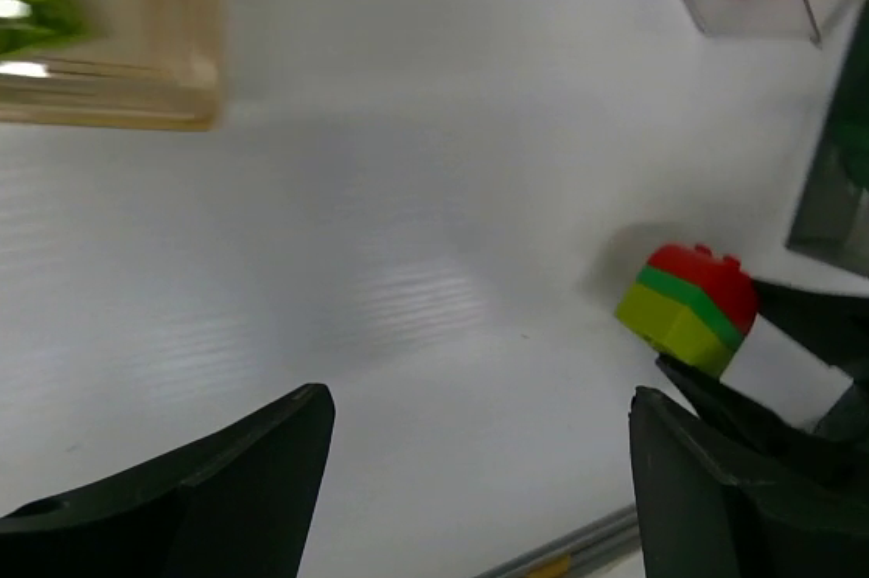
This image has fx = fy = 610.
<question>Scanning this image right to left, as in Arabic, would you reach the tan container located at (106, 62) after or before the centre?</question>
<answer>after</answer>
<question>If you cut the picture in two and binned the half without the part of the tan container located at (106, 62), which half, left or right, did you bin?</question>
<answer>right</answer>
